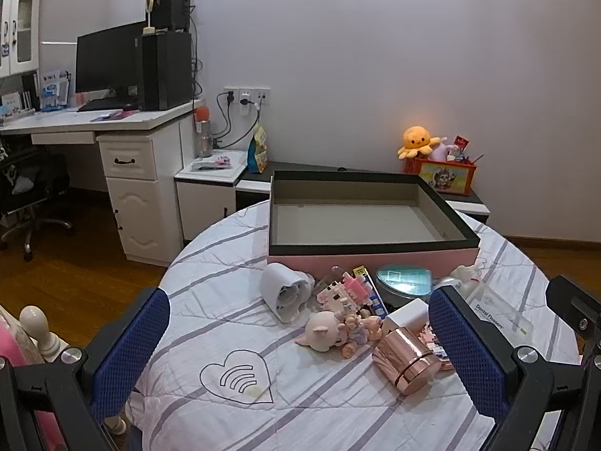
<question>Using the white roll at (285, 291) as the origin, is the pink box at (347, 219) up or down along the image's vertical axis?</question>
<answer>Up.</answer>
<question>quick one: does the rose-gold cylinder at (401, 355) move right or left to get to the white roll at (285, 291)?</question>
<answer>Left.</answer>
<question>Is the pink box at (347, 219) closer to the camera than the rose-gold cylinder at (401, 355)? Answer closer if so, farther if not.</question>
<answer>Farther.</answer>
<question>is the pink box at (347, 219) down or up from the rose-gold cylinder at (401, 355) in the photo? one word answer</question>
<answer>Up.</answer>
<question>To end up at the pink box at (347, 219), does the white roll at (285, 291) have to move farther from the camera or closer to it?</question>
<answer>Farther.</answer>
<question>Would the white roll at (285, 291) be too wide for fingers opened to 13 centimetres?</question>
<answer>No.</answer>
